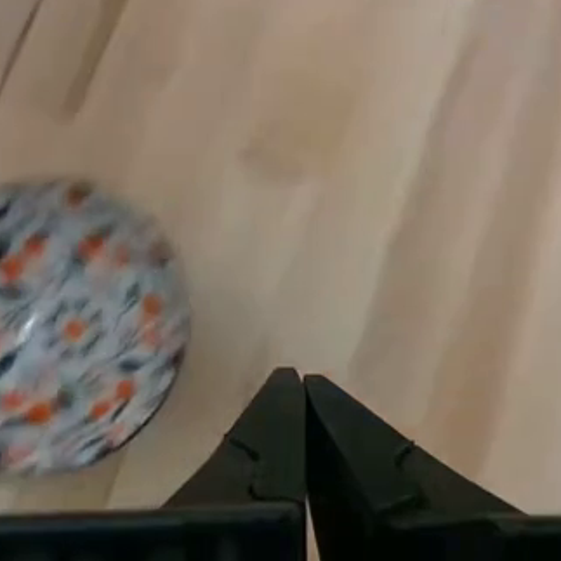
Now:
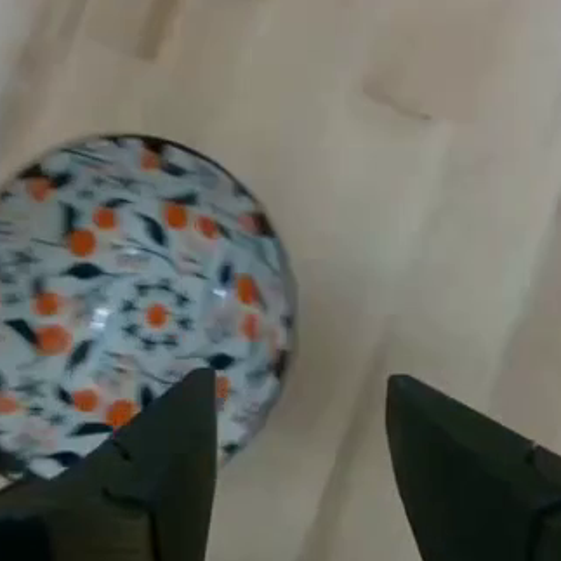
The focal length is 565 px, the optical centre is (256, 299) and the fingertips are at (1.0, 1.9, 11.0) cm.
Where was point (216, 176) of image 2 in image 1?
[128, 213]
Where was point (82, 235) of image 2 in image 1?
[12, 262]
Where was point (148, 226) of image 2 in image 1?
[69, 254]
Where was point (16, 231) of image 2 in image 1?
out of view
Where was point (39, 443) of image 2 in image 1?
out of view
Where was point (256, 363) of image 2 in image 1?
[157, 365]
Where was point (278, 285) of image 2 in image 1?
[176, 301]
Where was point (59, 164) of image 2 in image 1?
out of view
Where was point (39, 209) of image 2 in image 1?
out of view
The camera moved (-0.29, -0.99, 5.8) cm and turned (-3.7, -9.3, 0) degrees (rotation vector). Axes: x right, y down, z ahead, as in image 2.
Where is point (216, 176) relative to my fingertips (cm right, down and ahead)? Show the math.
Same point in image 1: (128, 213)
Lens distortion: small
Without the rotation = (128, 213) rotated by (3.7, 9.3, 0) degrees = (221, 178)
Shift in x = 221 - 216 = 5 px, too small to triangulate
Depth ≈ 19.2 cm
Right of the camera = (x - centre x) · depth / focal length = (216 - 256) · 19.2 / 565 = -1.4 cm
Down from the camera = (y - centre y) · depth / focal length = (176 - 299) · 19.2 / 565 = -4.2 cm
From the fingertips = (right, down, depth) - fingertips = (-1.4, -4.2, 19.2) - (1.0, 1.9, 11.0) = (-2.4, -6.1, 8.2) cm
Between the fingers? no
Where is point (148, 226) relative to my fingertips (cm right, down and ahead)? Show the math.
Same point in image 1: (69, 254)
Lens distortion: small, but there's too little parallax to triangulate reliably
Depth ≈ 23.6 cm
Right of the camera = (x - centre x) · depth / focal length = (148 - 256) · 23.6 / 565 = -4.5 cm
Down from the camera = (y - centre y) · depth / focal length = (226 - 299) · 23.6 / 565 = -3.0 cm
From the fingertips = (right, down, depth) - fingertips = (-4.5, -3.0, 23.6) - (1.0, 1.9, 11.0) = (-5.5, -4.9, 12.6) cm
Between the fingers? no
